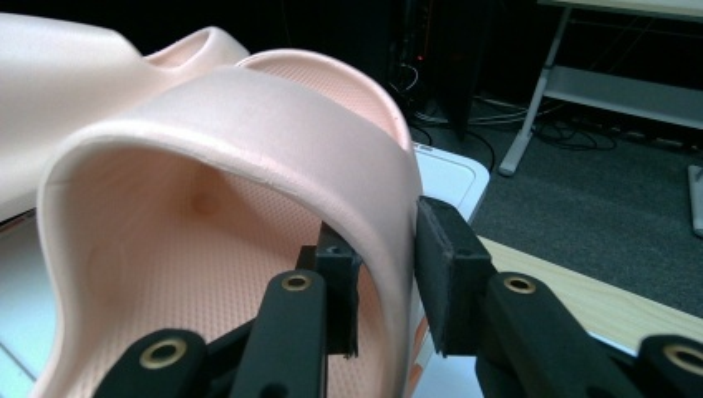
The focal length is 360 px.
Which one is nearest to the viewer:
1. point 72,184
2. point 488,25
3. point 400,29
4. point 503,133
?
point 72,184

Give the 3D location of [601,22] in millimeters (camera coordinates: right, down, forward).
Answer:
(1114, -787, 1594)

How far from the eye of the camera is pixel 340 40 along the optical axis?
63.01 inches

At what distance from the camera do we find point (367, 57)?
5.354 feet

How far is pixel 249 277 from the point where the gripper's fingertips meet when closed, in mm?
77

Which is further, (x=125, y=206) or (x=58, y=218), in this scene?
(x=125, y=206)

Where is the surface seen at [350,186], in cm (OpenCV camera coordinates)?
(0.0, -0.3, 8.2)

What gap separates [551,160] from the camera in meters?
1.744

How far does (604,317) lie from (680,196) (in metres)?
1.619

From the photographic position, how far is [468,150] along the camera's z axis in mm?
1823

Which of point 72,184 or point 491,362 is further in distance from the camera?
point 72,184

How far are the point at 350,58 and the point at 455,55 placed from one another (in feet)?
1.526

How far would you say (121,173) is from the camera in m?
0.109

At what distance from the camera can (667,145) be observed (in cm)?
182.1

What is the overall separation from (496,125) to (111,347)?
2.140 m

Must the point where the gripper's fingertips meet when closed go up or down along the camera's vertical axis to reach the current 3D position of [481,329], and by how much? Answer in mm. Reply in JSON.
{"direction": "down", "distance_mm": 19}

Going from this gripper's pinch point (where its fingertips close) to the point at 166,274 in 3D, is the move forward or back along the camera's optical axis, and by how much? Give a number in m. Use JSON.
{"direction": "forward", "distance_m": 0.037}

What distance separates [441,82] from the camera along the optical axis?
1764 millimetres

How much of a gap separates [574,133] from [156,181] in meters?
2.228

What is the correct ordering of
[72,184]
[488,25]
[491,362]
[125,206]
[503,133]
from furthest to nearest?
[503,133] > [488,25] > [125,206] > [72,184] > [491,362]

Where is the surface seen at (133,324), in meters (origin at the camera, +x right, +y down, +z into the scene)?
(-0.079, 0.046, 0.130)

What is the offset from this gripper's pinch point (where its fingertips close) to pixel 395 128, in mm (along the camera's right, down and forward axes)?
(12, -40, 58)

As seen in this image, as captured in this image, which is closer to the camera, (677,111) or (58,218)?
(58,218)

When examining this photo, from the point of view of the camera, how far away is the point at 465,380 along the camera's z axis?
315 millimetres

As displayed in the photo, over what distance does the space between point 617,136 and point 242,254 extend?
2295 millimetres

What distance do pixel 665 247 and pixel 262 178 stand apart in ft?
5.694

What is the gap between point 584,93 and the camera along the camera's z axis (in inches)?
64.57
